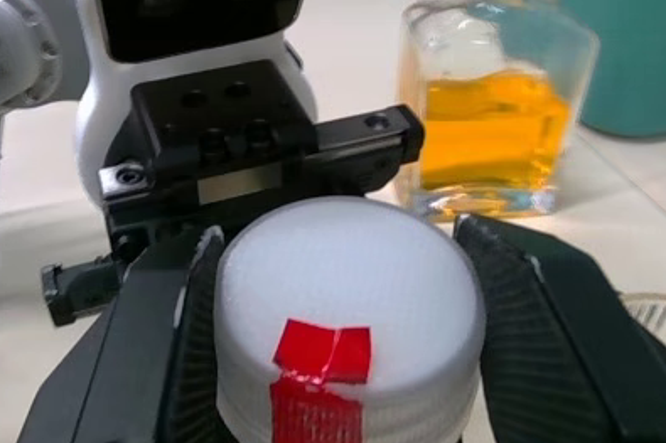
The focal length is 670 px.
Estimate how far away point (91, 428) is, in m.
0.060
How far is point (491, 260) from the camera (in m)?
0.086
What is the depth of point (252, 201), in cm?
14.5
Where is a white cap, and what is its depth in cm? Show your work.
Position in the image: (354, 265)
Opposite edges: (216, 344), (481, 344)
Size in pixels = 481 - 216 = 265 px
Actual size ≈ 3.3 cm
Distance = focal length * actual size / size in pixels = 670 * 3.3 / 265 = 8.3 cm
